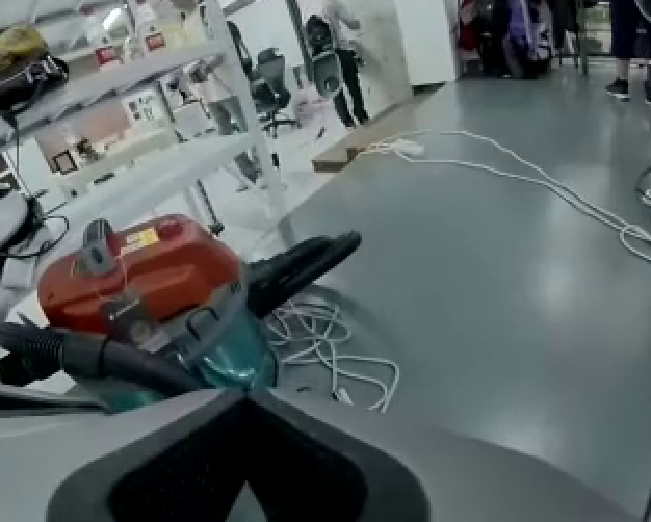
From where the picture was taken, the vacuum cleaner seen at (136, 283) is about 0.337 m away.
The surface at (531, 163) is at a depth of 1.241 m.
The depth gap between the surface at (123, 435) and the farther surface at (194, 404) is 0.029 m.
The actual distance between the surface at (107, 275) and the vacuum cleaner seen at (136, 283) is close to 0.038 m.
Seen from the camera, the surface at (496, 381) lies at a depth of 0.590 m.
